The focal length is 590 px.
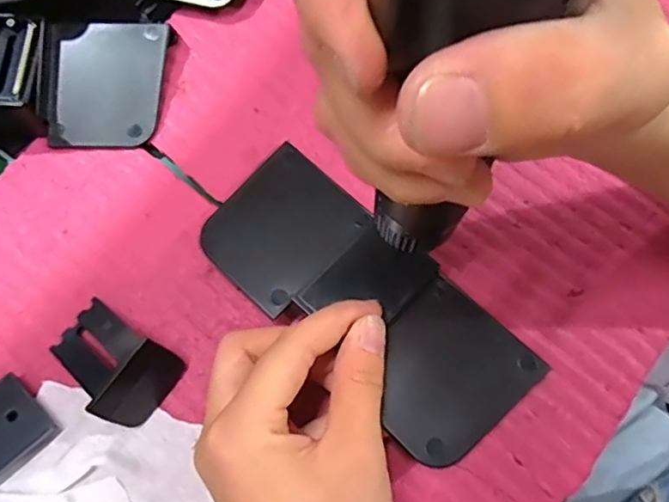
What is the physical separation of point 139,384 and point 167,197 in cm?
9.9

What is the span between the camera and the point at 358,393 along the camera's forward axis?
0.741ft

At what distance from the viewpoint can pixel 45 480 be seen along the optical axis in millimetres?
265

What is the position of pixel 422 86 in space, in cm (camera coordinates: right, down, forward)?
(1.5, -2.7, 9.6)

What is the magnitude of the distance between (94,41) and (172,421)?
210mm

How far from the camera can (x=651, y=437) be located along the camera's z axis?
460mm

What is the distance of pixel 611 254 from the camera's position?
289 mm

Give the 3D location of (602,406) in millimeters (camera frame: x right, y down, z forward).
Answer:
(123, 71, 268)

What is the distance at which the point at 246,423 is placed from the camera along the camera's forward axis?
205 mm

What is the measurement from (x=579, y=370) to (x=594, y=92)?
209 millimetres

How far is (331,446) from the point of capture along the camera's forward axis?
0.211 m

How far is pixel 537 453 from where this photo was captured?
0.865 feet

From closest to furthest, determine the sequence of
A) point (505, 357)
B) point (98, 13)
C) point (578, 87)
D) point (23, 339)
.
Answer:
point (578, 87), point (505, 357), point (23, 339), point (98, 13)

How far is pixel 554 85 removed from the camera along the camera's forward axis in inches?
3.69

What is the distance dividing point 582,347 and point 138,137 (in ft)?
0.829

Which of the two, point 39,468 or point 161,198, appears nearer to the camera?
point 39,468

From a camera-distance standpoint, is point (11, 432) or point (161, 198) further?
point (161, 198)

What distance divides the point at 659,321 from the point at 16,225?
330mm

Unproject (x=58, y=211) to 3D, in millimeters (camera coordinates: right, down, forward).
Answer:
(-147, -21, 314)

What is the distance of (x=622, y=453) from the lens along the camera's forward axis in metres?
0.448

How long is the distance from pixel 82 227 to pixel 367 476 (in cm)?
20.0

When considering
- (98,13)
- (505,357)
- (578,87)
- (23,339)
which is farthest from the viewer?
(98,13)

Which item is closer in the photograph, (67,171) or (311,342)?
(311,342)
